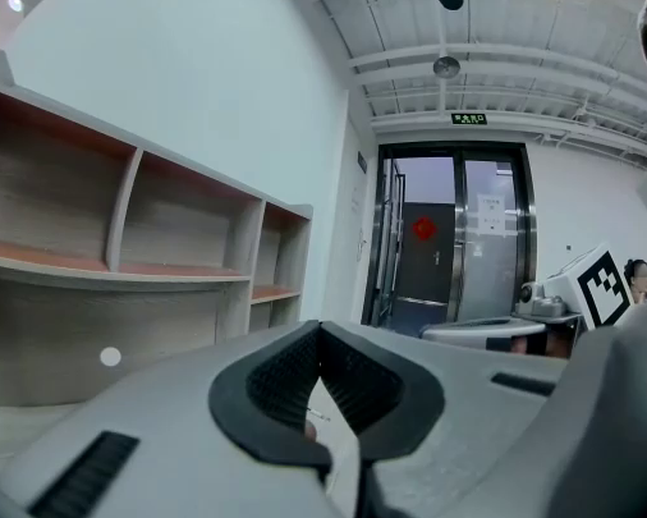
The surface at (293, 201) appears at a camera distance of 81 centimeters.
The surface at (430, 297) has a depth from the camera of 233 centimeters.
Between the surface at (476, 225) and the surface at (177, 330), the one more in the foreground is the surface at (177, 330).
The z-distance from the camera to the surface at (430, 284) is 232 centimeters.
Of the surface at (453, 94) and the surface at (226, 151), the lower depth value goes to the surface at (226, 151).
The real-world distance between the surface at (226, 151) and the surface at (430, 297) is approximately 262 centimeters.
